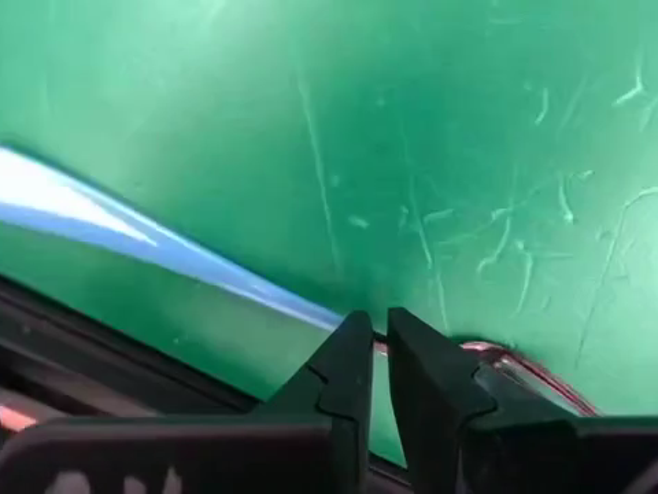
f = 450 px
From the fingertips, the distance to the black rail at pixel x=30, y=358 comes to 8.5 centimetres.
